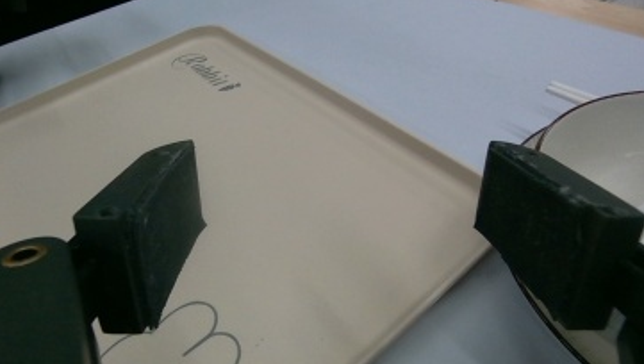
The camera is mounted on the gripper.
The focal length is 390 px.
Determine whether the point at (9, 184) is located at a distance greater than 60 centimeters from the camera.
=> no
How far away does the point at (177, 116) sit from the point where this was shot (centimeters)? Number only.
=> 32
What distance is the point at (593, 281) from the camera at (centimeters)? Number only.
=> 7
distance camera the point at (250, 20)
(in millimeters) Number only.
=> 452
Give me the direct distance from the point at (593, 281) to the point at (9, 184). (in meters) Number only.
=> 0.36
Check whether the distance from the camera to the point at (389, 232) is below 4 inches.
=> no
